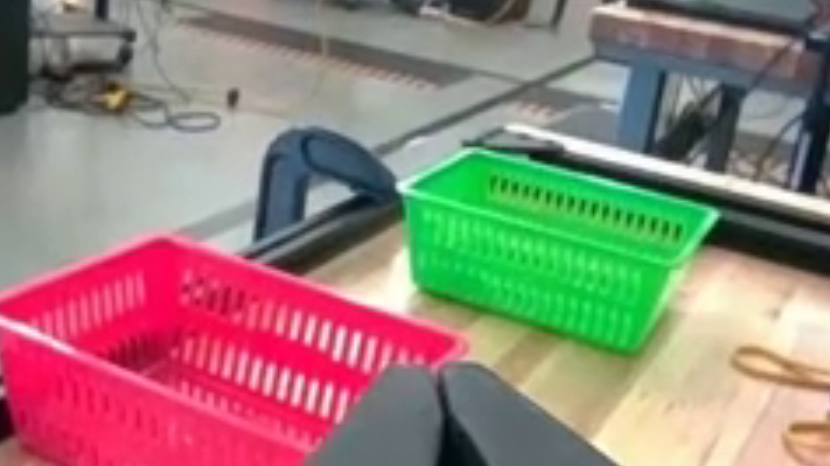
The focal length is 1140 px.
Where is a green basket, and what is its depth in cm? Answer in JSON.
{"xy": [555, 247], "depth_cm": 56.9}
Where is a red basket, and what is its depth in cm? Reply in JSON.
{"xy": [218, 352], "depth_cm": 48.3}
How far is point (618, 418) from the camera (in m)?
0.511
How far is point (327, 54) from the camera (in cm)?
515.4
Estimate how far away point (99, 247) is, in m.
2.882
